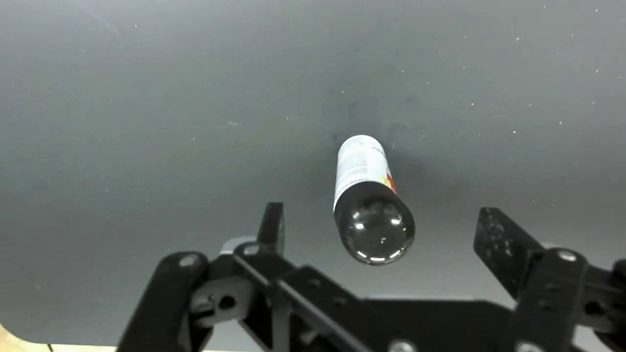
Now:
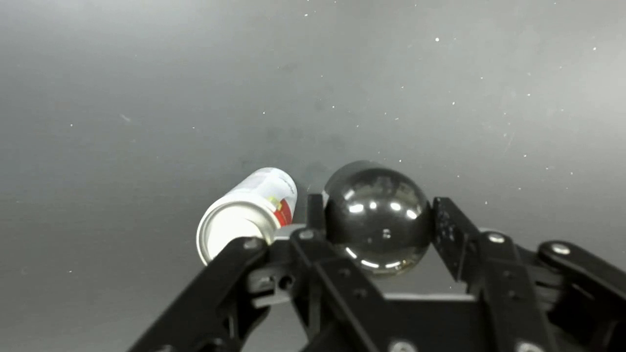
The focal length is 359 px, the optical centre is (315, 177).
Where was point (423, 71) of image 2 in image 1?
[484, 15]
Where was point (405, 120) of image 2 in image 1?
[471, 66]
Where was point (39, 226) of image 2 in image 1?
[192, 216]
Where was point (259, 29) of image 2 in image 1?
[324, 18]
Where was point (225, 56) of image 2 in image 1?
[299, 50]
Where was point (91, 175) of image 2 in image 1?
[218, 172]
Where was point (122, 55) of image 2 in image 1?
[216, 72]
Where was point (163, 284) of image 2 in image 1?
[291, 240]
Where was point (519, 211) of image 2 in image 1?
[594, 124]
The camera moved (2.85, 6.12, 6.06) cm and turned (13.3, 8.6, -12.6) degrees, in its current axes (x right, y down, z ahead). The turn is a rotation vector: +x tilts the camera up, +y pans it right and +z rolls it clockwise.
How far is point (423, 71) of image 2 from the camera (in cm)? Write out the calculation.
Same point in image 1: (484, 15)
Lens distortion: small
With the camera's turn undone = (484, 15) rotated by (-13.3, -8.6, 12.6) degrees = (433, 143)
Parallax in y = 143 - 71 = 72 px
Pixels from centre = 143 - 177 = -34 px
Depth = (focal length × move down - pixels from centre × move ahead) / parallax = (359 × 6.12 - (-34) × 6.06) / 72 = (2197.08 - (-206.04)) / 72 = 2403.12 / 72 = 33.4 cm
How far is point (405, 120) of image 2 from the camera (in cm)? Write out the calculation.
Same point in image 1: (471, 66)
Lens distortion: small
With the camera's turn undone = (471, 66) rotated by (-13.3, -8.6, 12.6) degrees = (417, 183)
Parallax in y = 183 - 120 = 63 px
Pixels from centre = 183 - 177 = 6 px
Depth = (focal length × move down - pixels from centre × move ahead) / parallax = (359 × 6.12 - 6 × 6.06) / 63 = (2197.08 - 36.36) / 63 = 2160.72 / 63 = 34.3 cm
